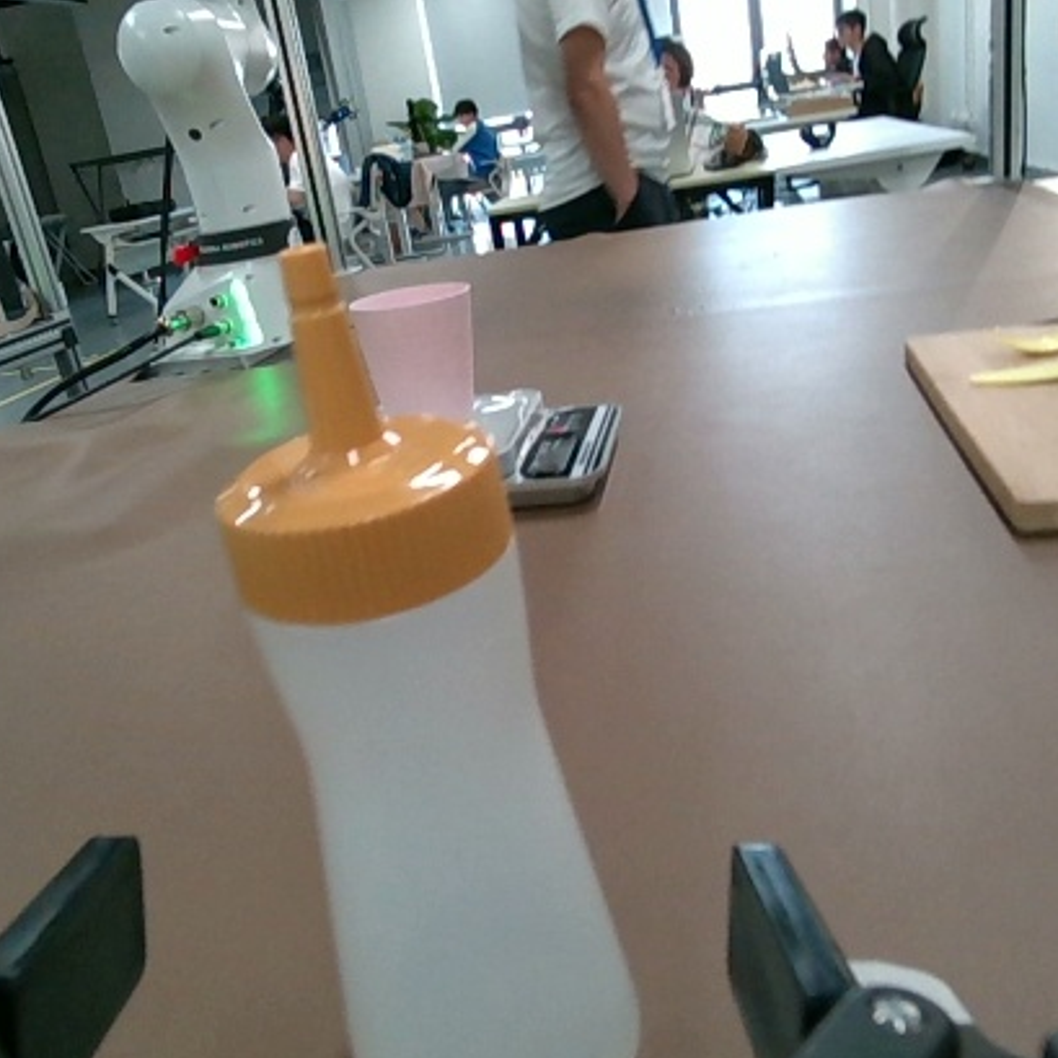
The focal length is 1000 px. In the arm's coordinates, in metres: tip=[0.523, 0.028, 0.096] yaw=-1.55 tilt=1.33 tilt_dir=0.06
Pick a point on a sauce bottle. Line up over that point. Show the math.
Sauce bottle: at (415, 779)
Where the gripper would land: below the image
Offset right in the image ≈ -0.006 m
Offset up in the image ≈ 0.022 m
Image right, in the arm's axes = (cos(yaw), sin(yaw)) = (cos(-1.55), sin(-1.55)) = (0.021, -1.000)
Image up, in the arm's axes = (-sin(yaw), cos(yaw)) = (1.000, 0.021)
Move = offset right × image right + offset up × image up = -0.006 × (0.021, -1.000) + 0.022 × (1.000, 0.021) = (0.022, 0.006) m
Target = tip + move = (0.523, 0.028) + (0.022, 0.006) = (0.545, 0.034) m
Distance to move = √(0.022² + 0.006²) = 0.023 m
Lined up before the move (within 0.02 m)? 0.023 ≥ 0.02, so no
